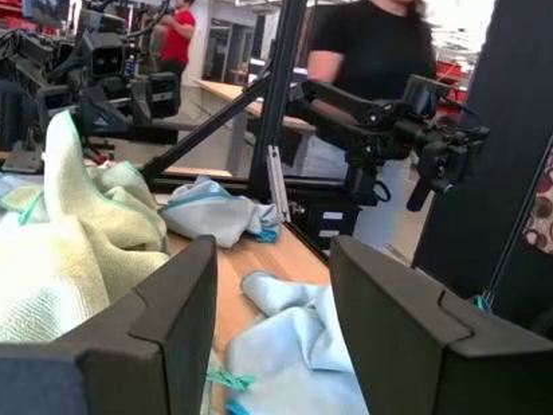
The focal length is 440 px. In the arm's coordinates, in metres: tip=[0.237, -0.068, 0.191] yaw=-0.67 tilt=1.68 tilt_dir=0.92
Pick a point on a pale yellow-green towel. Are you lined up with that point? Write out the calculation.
Pale yellow-green towel: at (36, 274)
Going straight down, the gripper lands: below the picture
Gap right in the picture ≈ -0.108 m
Gap up in the picture ≈ 0.117 m
Picture right, in the arm's axes = (cos(yaw), sin(yaw)) = (cos(-0.67), sin(-0.67)) = (0.784, -0.621)
Picture up, in the arm's axes = (-sin(yaw), cos(yaw)) = (0.621, 0.784)
Move = gap right * picture right + gap up * picture up = -0.108 * (0.784, -0.621) + 0.117 * (0.621, 0.784) = (-0.012, 0.159) m
Goal = tip + move = (0.237, -0.068) + (-0.012, 0.159) = (0.225, 0.091) m
Length of the move = sqrt((-0.012)^2 + 0.159^2) = 0.159 m
Lined up (within 0.02 m)? 0.159 >= 0.02, so no
